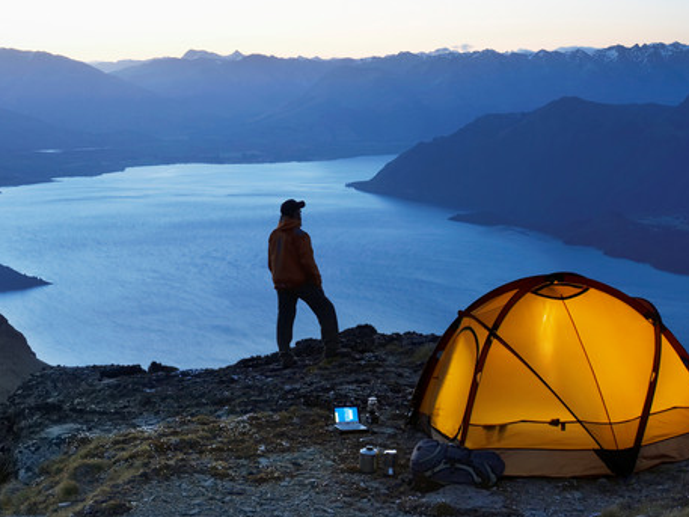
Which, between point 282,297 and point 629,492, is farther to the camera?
point 282,297

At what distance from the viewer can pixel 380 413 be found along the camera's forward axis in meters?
11.0

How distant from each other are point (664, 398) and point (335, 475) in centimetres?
375

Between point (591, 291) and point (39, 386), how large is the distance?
9.80 meters

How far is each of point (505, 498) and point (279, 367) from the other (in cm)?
642

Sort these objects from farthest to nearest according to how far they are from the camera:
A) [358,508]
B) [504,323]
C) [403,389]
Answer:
[403,389] → [504,323] → [358,508]

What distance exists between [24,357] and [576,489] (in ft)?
193

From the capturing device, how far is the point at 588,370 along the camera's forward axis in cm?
929

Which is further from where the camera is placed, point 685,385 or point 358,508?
point 685,385

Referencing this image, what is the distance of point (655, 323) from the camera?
9707 millimetres

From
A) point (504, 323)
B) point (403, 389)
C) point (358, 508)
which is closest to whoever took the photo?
point (358, 508)

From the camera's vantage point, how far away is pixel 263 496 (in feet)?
27.4

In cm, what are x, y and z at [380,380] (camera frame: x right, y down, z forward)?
(53, 180, 1250)

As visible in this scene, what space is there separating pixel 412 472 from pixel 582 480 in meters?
1.79

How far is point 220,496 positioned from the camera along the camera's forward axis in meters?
8.30

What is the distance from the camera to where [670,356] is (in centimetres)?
977

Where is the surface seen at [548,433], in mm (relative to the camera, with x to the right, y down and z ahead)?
(2168, 1863, 9109)

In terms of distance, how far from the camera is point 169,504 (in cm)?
804

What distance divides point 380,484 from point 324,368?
4770 mm

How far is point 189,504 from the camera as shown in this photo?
807cm

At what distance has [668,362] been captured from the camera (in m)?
9.73

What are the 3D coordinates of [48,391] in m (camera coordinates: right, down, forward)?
(-5.04, 2.26, 14.29)
